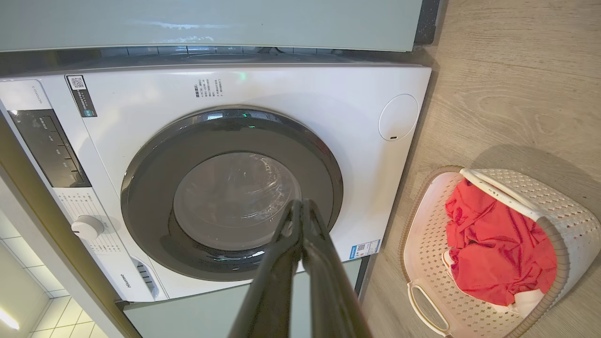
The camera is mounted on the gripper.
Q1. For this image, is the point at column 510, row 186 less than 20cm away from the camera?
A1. No

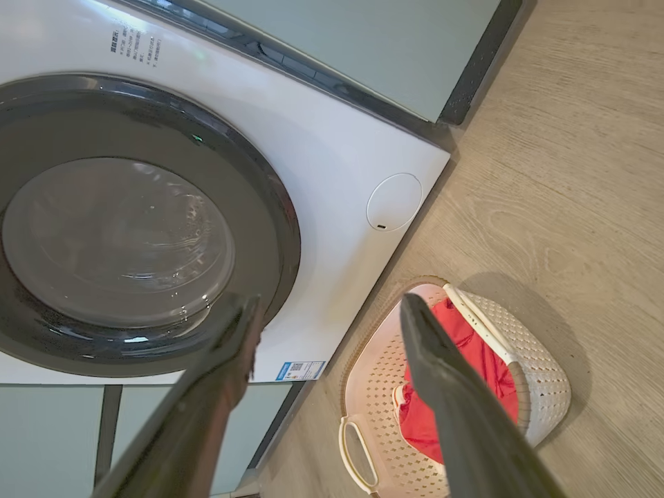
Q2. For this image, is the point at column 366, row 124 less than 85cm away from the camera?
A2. Yes

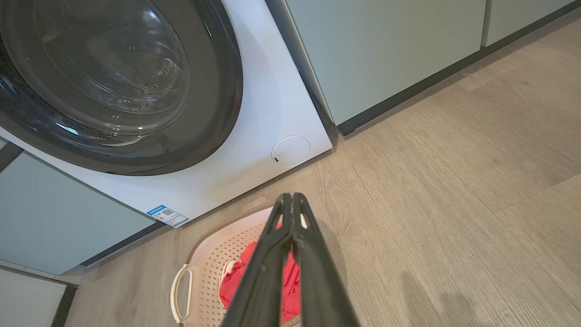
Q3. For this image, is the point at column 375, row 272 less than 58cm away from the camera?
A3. Yes

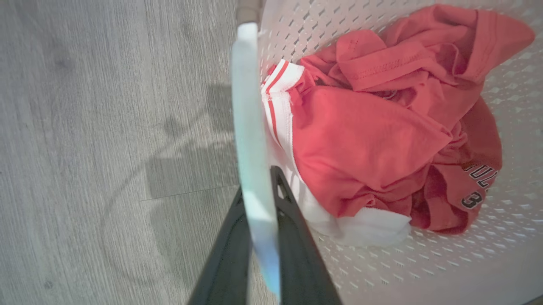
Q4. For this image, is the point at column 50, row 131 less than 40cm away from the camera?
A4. Yes

